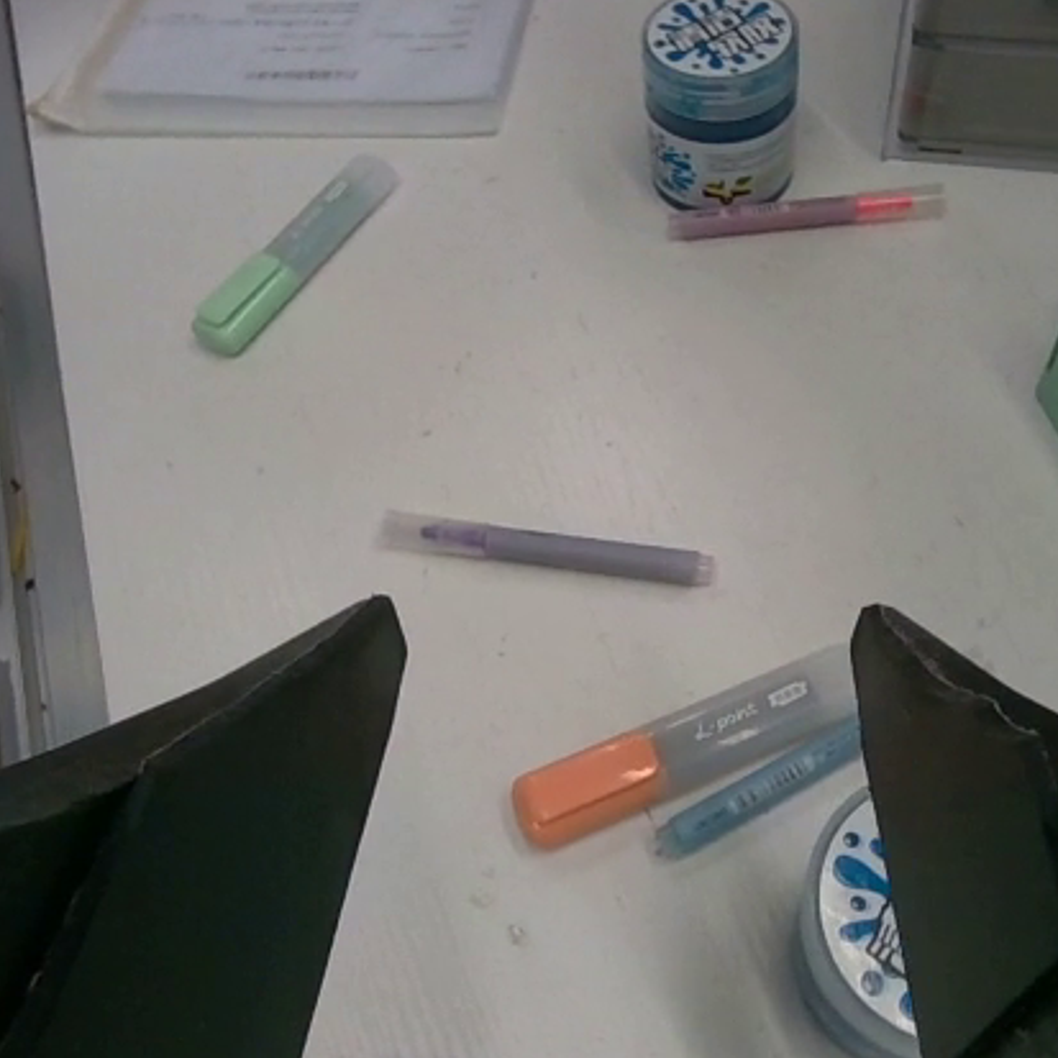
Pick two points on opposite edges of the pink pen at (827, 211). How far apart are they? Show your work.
Actual span ≈ 12.0 cm
Endpoints: (669, 228), (944, 200)
Span in the image = √((944 - 669)² + (228 - 200)²) = 276 px
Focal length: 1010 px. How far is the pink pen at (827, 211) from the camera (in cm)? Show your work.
Distance = focal length · actual span / span in the image = 1010 · 12.0 / 276 = 43.9 cm
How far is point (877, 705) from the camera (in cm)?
13.8
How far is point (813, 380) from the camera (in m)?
0.40
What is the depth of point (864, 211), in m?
0.43
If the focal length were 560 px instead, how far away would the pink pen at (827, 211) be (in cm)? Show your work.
Distance = focal length · actual span / span in the image = 560 · 12.0 / 276 = 24.3 cm
